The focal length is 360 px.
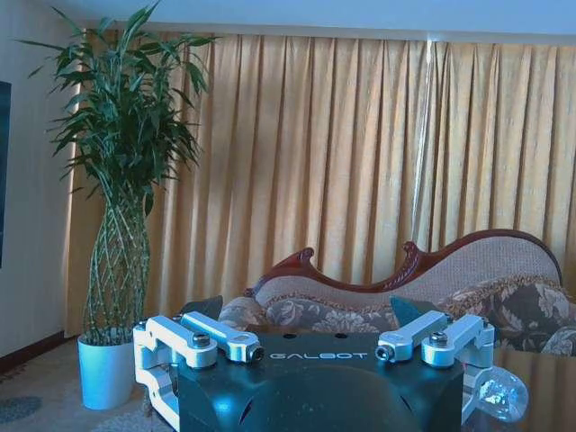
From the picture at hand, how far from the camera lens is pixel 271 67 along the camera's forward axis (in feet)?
8.283

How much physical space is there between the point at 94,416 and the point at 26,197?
139.9cm

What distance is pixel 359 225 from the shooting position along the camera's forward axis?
2.479 m

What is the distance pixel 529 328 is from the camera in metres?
1.581

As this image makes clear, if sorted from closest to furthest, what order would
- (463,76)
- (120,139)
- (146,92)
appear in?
(120,139) → (146,92) → (463,76)

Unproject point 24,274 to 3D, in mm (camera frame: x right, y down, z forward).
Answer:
(-1700, 342, 2256)

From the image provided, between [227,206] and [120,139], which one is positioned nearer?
[120,139]

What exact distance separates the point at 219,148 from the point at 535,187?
221.9cm

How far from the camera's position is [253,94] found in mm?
2533

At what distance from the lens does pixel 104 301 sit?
1.880 metres

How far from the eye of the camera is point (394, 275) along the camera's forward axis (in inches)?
76.86

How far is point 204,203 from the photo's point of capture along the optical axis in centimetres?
256.8

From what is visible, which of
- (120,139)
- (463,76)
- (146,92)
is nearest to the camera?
(120,139)

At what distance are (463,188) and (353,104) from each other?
967mm

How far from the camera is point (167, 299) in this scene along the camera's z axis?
2560mm

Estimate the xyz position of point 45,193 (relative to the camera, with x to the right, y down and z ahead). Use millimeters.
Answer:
(-1642, -181, 2366)

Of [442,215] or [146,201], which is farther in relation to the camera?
[442,215]

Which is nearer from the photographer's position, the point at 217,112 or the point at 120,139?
the point at 120,139

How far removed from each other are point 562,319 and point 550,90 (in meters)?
1.672

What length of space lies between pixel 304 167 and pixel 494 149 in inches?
52.15

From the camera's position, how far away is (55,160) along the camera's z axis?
2426 millimetres

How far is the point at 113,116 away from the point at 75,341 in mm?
1783

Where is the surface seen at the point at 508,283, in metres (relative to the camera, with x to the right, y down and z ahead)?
(1.030, 0.292, 1.647)
